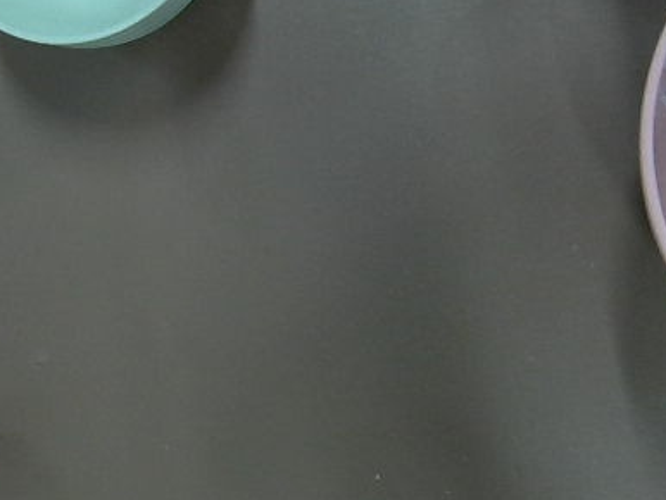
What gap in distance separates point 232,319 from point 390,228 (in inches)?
3.40

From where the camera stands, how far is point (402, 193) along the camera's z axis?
0.366 meters

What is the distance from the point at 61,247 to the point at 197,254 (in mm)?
70

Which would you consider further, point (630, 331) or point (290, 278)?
point (290, 278)

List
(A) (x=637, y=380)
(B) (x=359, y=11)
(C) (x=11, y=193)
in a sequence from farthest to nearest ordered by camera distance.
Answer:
(C) (x=11, y=193)
(B) (x=359, y=11)
(A) (x=637, y=380)

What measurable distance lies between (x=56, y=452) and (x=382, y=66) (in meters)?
0.242

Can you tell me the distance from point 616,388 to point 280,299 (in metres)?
0.154

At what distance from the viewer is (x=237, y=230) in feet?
1.242

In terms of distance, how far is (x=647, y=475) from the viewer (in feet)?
1.132

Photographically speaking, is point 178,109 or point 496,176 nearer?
point 496,176

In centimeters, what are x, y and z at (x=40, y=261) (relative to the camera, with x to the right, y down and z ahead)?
(-14.4, 0.5, 39.5)

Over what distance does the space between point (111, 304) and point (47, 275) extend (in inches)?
1.44

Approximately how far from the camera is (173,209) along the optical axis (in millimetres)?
384

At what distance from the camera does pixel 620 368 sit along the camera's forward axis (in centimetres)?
34.8

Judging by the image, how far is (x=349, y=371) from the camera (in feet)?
1.206

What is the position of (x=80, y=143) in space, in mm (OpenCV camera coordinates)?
(-125, -53, 393)

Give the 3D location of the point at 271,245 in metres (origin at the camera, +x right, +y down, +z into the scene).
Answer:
(-0.029, -0.002, 0.375)

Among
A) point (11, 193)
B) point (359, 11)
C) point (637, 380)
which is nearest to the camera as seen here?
point (637, 380)

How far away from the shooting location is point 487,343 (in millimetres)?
358

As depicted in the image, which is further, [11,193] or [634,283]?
[11,193]

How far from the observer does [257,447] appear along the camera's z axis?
374 millimetres

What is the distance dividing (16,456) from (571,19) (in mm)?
334

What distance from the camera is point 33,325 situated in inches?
15.53
